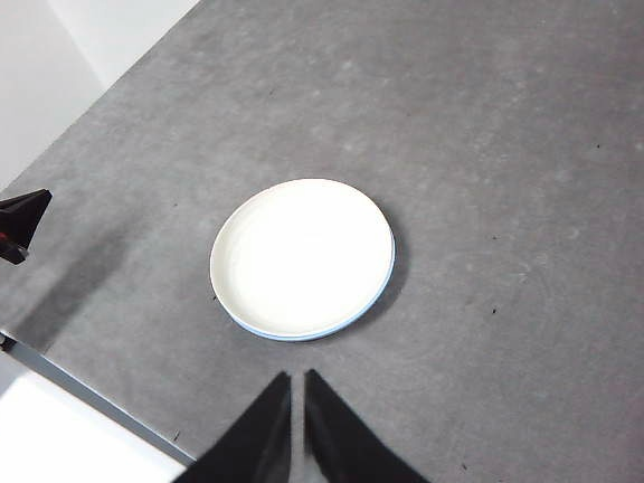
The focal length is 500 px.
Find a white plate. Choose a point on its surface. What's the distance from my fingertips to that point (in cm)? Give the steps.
Where the fingertips would meet: pixel (299, 388), depth: about 12.3 cm
White plate: pixel (304, 254), depth: about 56.0 cm
Ahead = object depth - fingertip depth = 56.0 - 12.3 = 43.7 cm
Right of the fingertips: about 1.0 cm
Down from the fingertips: about -4.4 cm
Straight-line distance = sqrt(ahead^2 + right^2 + down^2) = sqrt(43.7^2 + 1.0^2 + (-4.4)^2) = 43.9 cm
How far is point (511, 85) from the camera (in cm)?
63.2
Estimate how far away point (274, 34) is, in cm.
85.1
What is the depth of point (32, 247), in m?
0.715
